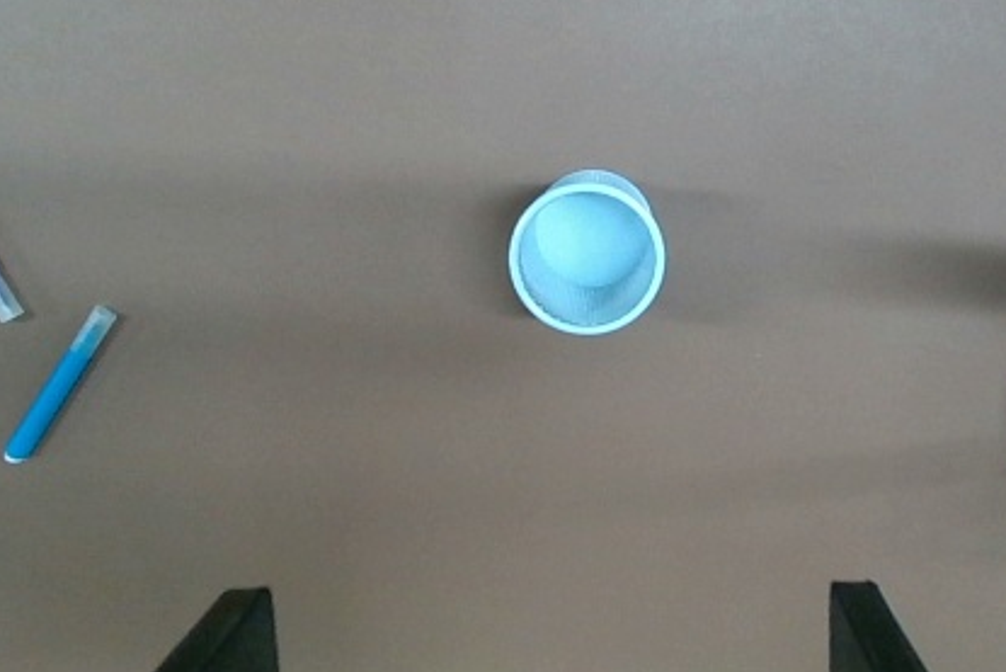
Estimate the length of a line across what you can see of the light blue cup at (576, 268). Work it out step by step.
Physical size ≈ 9.5 cm
Opposite edges: (533, 312), (646, 199)
Apparent size = √((646 − 533)² + (312 − 199)²) = 160 px
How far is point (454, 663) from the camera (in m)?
0.71
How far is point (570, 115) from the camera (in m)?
0.62
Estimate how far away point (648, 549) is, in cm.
68.7
